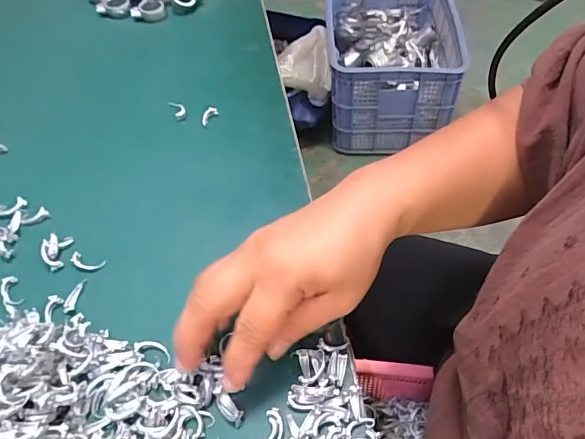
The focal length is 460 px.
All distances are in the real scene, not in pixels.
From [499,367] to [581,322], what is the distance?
0.235 feet

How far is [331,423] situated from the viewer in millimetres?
256

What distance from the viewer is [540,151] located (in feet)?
0.95

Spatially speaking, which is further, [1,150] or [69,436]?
[1,150]

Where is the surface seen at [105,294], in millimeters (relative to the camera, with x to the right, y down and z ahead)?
(-123, 52, 330)

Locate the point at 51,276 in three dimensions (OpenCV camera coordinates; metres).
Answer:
(-0.161, 0.041, 0.342)

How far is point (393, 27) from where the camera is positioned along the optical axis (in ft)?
4.44

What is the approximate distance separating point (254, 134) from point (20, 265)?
19.9 cm

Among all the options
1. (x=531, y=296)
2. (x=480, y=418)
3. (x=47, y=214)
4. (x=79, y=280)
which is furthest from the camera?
(x=47, y=214)

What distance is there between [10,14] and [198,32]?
191 millimetres

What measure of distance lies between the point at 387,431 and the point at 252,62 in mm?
383

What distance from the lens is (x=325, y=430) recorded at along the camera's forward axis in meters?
0.26

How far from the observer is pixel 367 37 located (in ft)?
4.43

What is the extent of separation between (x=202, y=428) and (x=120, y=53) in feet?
1.18

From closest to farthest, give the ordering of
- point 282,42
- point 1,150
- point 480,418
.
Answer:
point 480,418, point 1,150, point 282,42

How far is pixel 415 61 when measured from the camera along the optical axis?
1.34 meters

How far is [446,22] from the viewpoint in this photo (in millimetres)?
1314

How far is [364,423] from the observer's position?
0.836ft

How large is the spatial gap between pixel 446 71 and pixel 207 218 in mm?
975

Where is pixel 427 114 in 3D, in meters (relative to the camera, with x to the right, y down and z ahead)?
(0.373, -0.285, 1.247)

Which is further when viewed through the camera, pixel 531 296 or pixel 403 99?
pixel 403 99

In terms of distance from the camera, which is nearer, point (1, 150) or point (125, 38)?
point (1, 150)

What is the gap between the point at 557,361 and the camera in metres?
0.19
